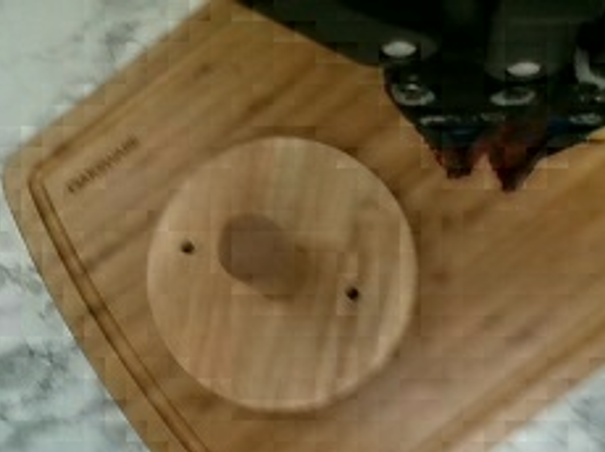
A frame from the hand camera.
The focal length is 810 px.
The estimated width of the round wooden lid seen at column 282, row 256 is 14.0 cm.
